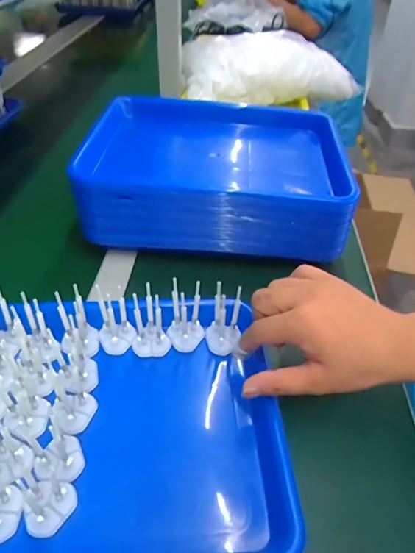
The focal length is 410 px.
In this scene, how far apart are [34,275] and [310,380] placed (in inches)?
25.58

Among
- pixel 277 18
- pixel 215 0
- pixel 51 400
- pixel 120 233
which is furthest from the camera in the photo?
pixel 215 0

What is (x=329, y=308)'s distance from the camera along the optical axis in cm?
33.4

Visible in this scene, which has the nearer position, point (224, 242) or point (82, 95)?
point (224, 242)

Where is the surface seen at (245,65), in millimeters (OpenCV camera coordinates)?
(73, -403, 791)

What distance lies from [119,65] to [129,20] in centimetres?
16.8

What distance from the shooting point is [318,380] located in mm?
332

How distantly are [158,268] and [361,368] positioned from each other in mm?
296

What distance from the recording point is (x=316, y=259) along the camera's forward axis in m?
0.505

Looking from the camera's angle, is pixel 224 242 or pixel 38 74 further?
pixel 38 74

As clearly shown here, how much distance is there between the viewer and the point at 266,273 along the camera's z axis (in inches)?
21.23

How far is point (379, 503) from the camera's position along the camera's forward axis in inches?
13.39

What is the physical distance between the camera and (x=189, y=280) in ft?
1.817

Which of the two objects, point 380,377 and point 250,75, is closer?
point 380,377

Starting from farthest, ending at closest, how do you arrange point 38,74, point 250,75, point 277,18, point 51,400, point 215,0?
point 38,74 > point 215,0 > point 277,18 > point 250,75 > point 51,400

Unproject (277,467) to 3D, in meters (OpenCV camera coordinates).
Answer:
(0.056, 0.151, 0.326)

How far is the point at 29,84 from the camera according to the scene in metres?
1.701

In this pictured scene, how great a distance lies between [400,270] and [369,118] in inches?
61.81

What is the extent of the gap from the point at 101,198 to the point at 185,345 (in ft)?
0.630

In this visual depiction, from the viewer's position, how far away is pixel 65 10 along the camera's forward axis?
152.3 centimetres

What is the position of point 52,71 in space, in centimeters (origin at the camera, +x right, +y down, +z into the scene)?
(-63.2, -83.6, 168.6)

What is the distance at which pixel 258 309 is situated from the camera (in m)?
0.373

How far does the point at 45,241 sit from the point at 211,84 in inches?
17.42
